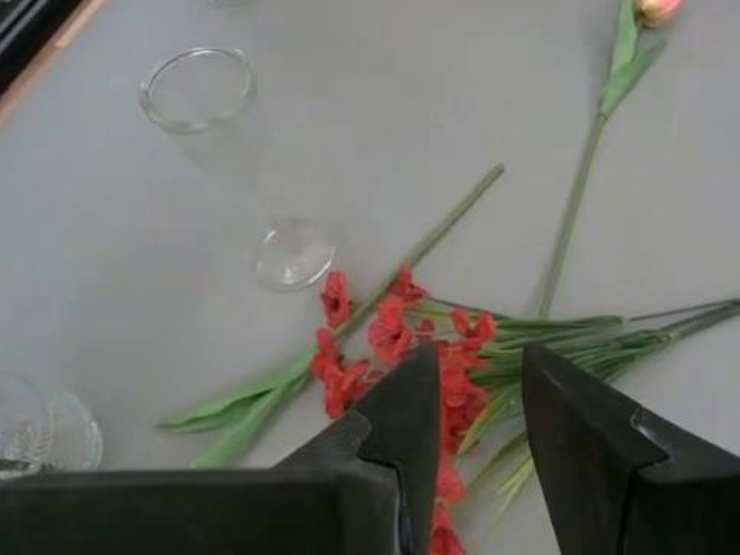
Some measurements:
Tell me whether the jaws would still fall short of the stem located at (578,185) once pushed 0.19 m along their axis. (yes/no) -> yes
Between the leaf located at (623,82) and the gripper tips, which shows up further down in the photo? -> the gripper tips
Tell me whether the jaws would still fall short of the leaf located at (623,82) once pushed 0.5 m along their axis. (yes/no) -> no
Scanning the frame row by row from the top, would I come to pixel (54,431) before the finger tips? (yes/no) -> no
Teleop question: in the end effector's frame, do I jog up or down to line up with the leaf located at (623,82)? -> up
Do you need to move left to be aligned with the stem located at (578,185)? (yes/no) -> no
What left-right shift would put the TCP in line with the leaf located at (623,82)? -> 0.133 m right
